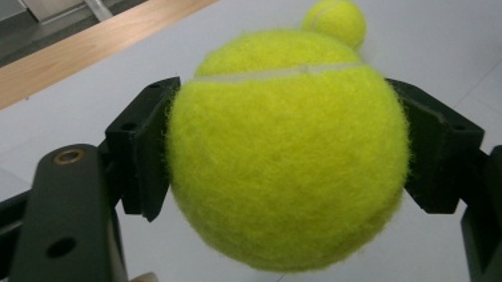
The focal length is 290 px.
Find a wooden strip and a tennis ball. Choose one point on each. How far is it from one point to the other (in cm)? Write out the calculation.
Wooden strip: at (5, 85), depth ≈ 34.6 cm
Tennis ball: at (334, 19), depth ≈ 27.0 cm
Offset across the image ≈ 38.1 cm
Depth offset = 34.6 − 27.0 = 7.6 cm
Total distance = √(offset across the image² + depth offset²) = √(38.1² + 7.6²) = 38.9 cm
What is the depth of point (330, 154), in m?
0.067
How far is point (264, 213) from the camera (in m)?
0.068
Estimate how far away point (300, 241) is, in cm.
7.0
